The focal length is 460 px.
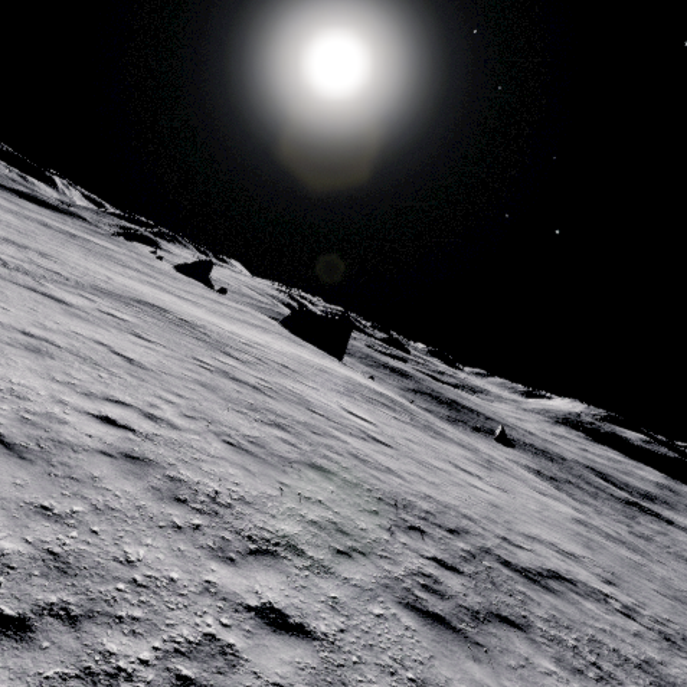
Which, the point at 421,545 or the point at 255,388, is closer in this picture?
the point at 421,545

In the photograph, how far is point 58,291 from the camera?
16260 mm

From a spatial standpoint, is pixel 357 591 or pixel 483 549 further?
pixel 483 549

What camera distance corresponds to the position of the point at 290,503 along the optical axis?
7.20 metres

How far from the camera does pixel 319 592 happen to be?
17.3 ft

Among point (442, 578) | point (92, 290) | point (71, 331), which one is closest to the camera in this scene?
point (442, 578)

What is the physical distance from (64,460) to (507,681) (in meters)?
5.66

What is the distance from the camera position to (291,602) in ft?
15.9

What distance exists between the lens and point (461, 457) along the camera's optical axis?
21.7m

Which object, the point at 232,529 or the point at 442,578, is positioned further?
the point at 442,578

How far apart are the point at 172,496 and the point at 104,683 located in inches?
106

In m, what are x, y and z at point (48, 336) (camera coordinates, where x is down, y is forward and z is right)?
(-0.16, 9.97, -6.52)

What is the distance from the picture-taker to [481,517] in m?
12.0

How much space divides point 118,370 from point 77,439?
4146 mm

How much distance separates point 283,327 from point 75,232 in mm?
40245

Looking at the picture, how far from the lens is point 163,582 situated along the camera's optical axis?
167 inches

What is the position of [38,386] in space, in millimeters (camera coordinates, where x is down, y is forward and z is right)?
(672, 7046, -4747)

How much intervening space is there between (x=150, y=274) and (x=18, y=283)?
4863 centimetres

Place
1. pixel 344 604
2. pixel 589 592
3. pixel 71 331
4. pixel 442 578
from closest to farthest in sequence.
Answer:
pixel 344 604 → pixel 442 578 → pixel 589 592 → pixel 71 331

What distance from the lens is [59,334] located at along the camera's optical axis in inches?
412

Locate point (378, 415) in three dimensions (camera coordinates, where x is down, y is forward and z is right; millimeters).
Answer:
(3300, 21402, 1554)

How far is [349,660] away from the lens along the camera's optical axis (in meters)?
4.45

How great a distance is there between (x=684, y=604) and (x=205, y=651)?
16148 millimetres
